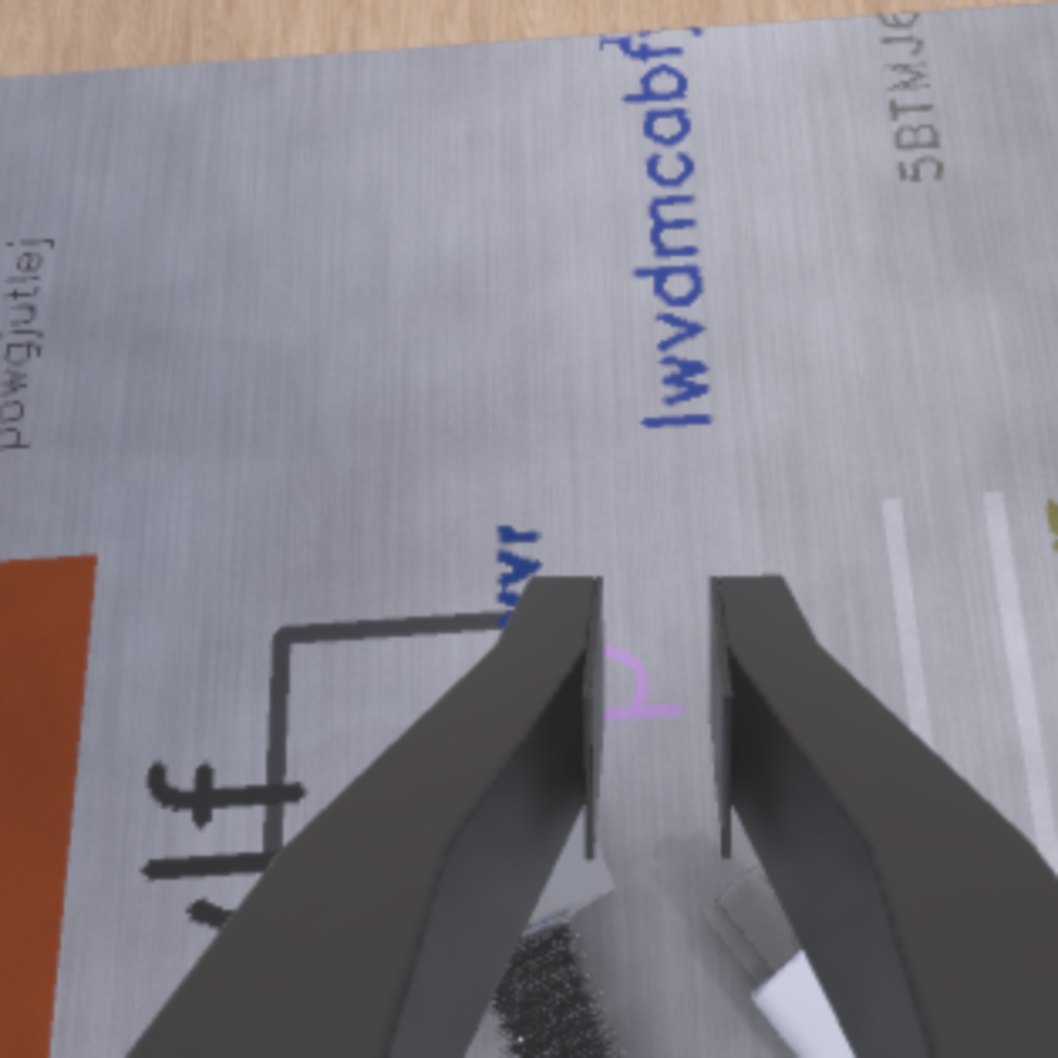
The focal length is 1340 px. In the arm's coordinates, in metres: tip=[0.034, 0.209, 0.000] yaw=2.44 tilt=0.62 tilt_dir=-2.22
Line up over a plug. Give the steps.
Plug: at (776, 968)
Going straight down, the gripper lands at: (676, 735)
Offset right in the image ≈ 0.017 m
Offset up in the image ≈ -0.040 m
Image right, in the arm's axes = (cos(yaw), sin(yaw)) = (cos(2.44), sin(2.44)) = (-0.764, 0.645)
Image up, in the arm's axes = (-sin(yaw), cos(yaw)) = (-0.645, -0.764)
Move = offset right × image right + offset up × image up = 0.017 × (-0.764, 0.645) + (-0.040) × (-0.645, -0.764) = (0.013, 0.042) m
Target = tip + move = (0.034, 0.209) + (0.013, 0.042) = (0.047, 0.251) m
Length of the move = √(0.013² + 0.042²) = 0.044 m
Lined up before moving (within 0.02 m)? 0.044 ≥ 0.02, so no
